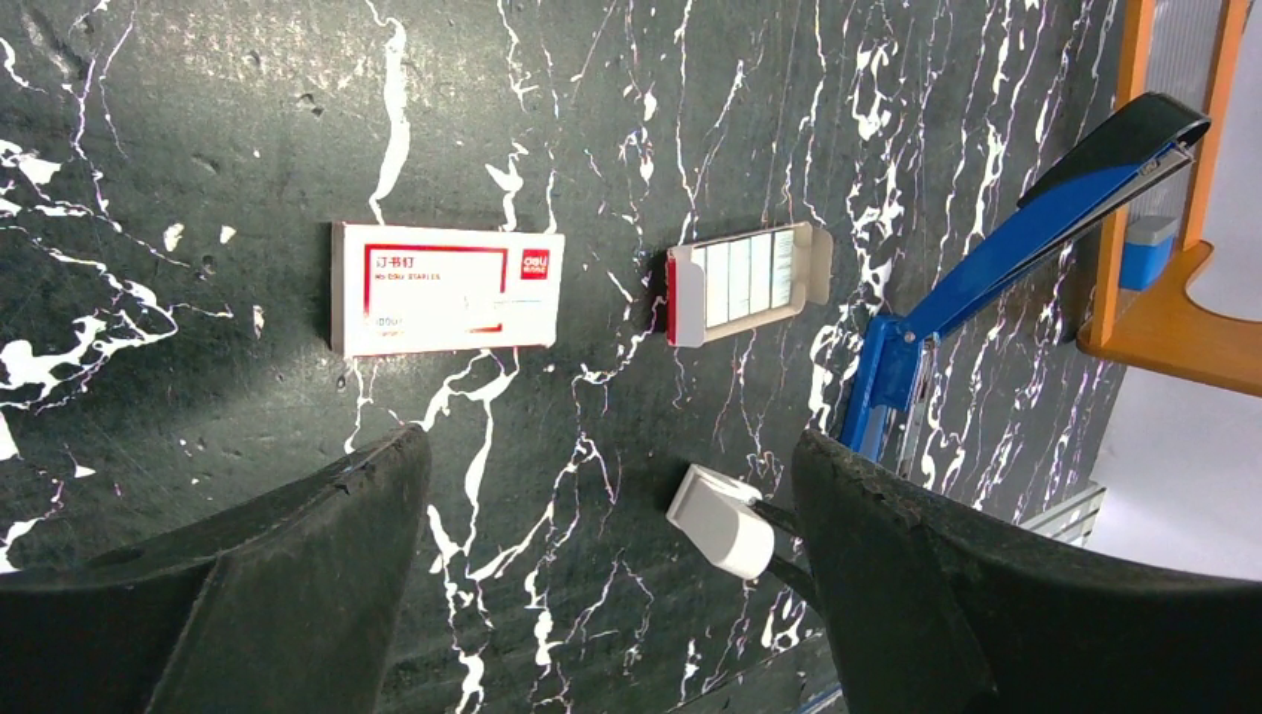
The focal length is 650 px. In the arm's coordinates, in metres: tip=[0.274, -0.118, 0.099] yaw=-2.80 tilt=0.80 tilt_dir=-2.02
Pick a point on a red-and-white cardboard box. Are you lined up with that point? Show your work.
Red-and-white cardboard box: at (439, 289)
Spot straight below the gripper: (477, 357)
Offset right in the picture ≈ -0.011 m
Offset up in the picture ≈ 0.024 m
Picture right, in the arm's axes = (cos(yaw), sin(yaw)) = (cos(-2.80), sin(-2.80)) = (-0.942, -0.335)
Picture up, in the arm's axes = (-sin(yaw), cos(yaw)) = (0.335, -0.942)
Move = offset right × picture right + offset up × picture up = -0.011 × (-0.942, -0.335) + 0.024 × (0.335, -0.942) = (0.018, -0.019) m
New position = tip + move = (0.274, -0.118) + (0.018, -0.019) = (0.292, -0.137) m
Length of the move = √(0.018² + (-0.019)²) = 0.026 m
Lined up (within 0.02 m)? 0.026 ≥ 0.02, so no
